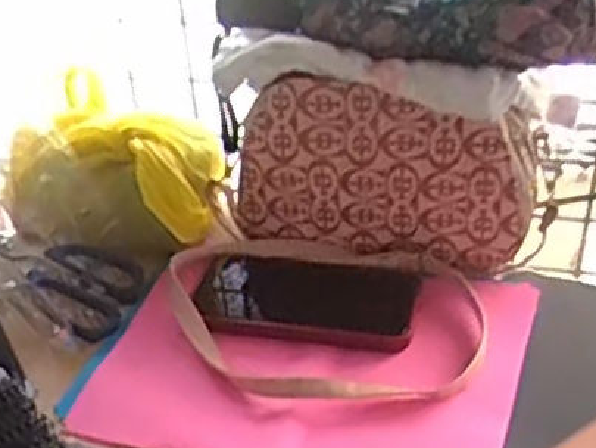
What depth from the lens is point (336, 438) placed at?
63.5cm

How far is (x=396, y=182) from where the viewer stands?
0.74m

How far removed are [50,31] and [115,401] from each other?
1.234 ft

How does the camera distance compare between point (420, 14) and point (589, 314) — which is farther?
point (589, 314)

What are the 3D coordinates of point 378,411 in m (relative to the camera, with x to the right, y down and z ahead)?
(0.055, 0.128, 0.650)

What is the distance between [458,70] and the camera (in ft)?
2.27

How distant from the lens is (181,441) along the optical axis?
64.3 cm

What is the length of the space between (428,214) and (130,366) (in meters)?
0.26

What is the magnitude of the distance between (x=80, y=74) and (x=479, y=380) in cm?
43.9

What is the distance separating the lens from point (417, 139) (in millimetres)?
724

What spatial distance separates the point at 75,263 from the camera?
0.78 metres

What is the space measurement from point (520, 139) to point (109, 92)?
37.7cm

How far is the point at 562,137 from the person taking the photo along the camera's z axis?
75.1 cm

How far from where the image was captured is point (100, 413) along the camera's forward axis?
2.169 feet

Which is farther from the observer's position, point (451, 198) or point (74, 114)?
point (74, 114)

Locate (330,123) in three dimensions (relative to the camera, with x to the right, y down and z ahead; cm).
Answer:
(2.4, -7.6, 73.1)

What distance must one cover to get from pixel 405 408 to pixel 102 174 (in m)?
0.30

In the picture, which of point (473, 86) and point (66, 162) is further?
point (66, 162)

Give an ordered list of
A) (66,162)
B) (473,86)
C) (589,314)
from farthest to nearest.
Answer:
1. (589,314)
2. (66,162)
3. (473,86)

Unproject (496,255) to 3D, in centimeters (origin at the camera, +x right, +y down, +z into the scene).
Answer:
(15.8, 2.6, 77.2)

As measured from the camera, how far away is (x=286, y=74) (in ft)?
2.36

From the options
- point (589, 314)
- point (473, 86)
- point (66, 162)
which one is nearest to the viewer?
point (473, 86)

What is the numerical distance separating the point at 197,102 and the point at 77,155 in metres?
0.15
